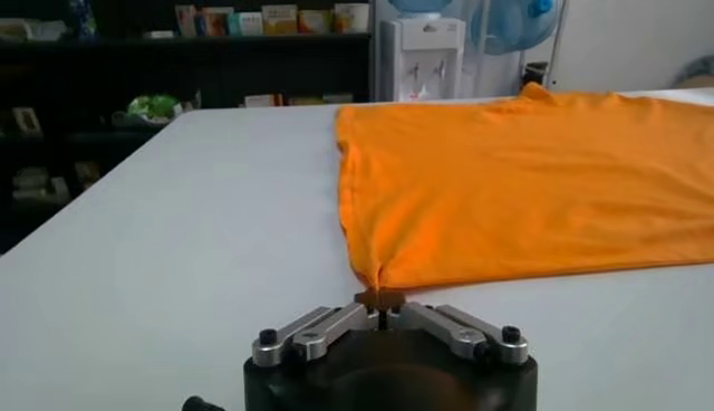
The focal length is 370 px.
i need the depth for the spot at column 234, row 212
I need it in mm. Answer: 329 mm
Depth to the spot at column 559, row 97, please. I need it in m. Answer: 0.618 m
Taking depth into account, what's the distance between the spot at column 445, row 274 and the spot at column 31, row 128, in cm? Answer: 218.9 cm
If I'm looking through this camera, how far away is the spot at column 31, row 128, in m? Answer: 1.692 m
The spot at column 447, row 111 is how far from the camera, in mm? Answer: 584 mm
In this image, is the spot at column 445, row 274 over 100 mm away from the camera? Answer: yes
